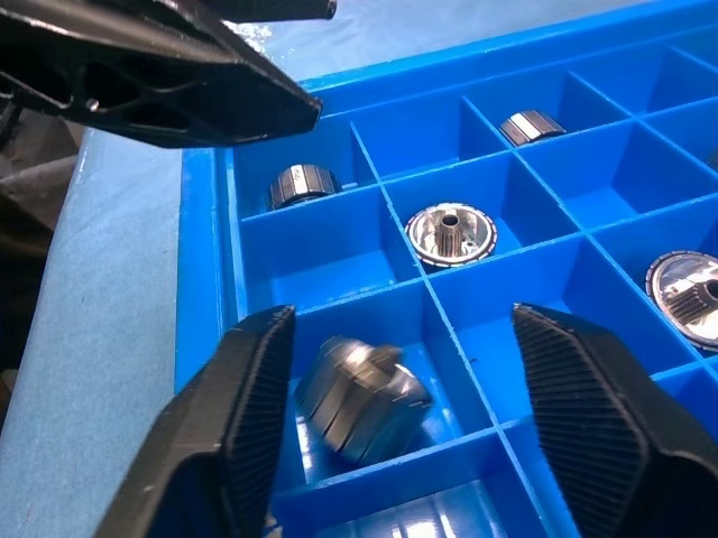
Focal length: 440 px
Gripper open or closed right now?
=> It's open, with a wide gap between the fingers.
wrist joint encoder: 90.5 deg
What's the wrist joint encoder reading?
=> The wrist joint encoder reads 90.5 deg.
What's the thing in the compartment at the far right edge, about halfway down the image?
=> Shiny round knob-like part, hollow side showing
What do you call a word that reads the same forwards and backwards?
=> It's called a palindrome.
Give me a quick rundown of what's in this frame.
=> A black gripper is over a blue divided tray with a few silver and black knob-like parts in its compartments, on a light blue surface.
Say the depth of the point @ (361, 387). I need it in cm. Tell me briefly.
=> Depth: 12.4cm.
